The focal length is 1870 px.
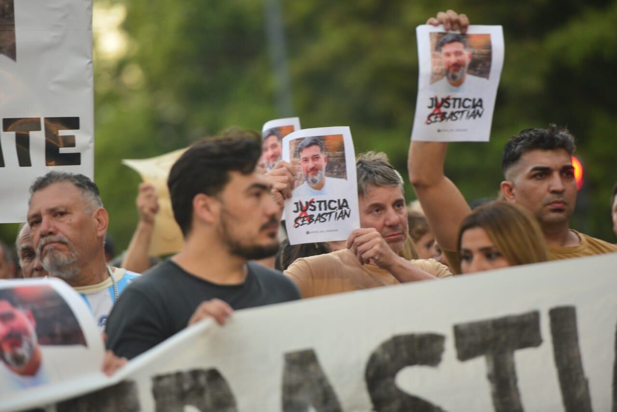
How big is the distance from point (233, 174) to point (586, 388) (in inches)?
59.0

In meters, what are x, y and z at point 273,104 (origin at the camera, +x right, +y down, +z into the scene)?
(-0.86, -2.45, 45.28)

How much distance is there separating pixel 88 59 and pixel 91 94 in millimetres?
181

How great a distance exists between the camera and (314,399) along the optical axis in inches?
241

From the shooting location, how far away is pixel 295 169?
8437mm

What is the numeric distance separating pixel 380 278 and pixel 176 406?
2.61m

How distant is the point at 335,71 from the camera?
134 ft

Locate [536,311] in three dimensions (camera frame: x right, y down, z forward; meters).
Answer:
(0.81, 0.38, 6.64)

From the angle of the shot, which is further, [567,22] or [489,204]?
[567,22]

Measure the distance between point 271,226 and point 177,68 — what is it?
41.6 meters

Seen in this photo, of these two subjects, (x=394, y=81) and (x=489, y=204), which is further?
(x=394, y=81)

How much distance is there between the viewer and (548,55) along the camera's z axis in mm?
33437

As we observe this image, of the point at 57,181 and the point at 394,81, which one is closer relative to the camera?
the point at 57,181

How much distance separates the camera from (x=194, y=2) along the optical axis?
1914 inches

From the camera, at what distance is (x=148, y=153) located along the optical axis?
46312mm

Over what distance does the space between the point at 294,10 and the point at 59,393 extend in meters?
38.6

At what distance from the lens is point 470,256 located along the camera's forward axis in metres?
7.05

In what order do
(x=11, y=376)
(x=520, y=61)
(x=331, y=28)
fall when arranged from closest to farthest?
1. (x=11, y=376)
2. (x=520, y=61)
3. (x=331, y=28)

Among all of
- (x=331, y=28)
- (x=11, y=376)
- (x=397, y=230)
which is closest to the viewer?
(x=11, y=376)

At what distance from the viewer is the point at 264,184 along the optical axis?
21.1ft

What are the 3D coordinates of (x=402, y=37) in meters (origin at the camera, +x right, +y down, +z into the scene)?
(1.88, -3.37, 37.31)

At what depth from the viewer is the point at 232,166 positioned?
6.36 meters

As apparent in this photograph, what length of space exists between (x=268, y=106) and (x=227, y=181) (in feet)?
126
